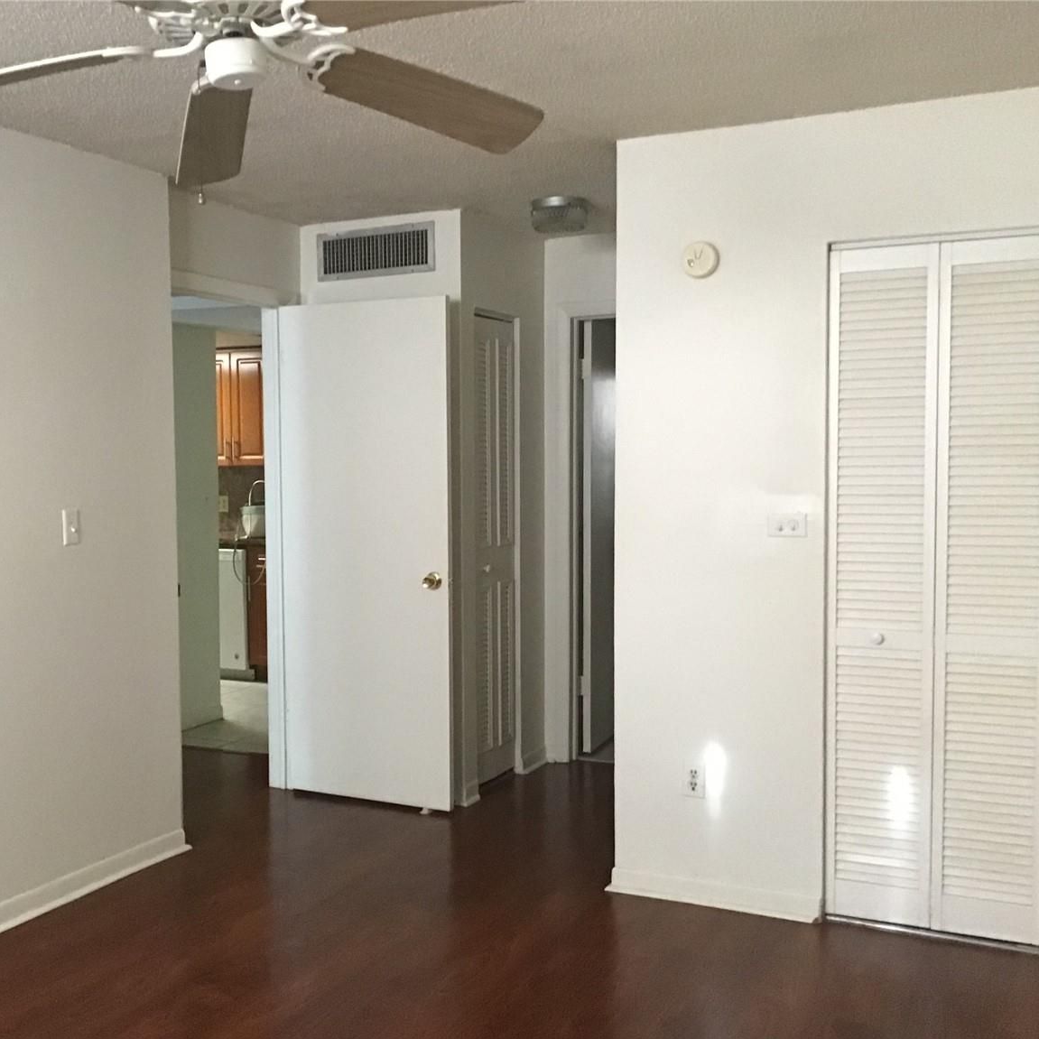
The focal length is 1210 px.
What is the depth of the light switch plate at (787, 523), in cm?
358.6
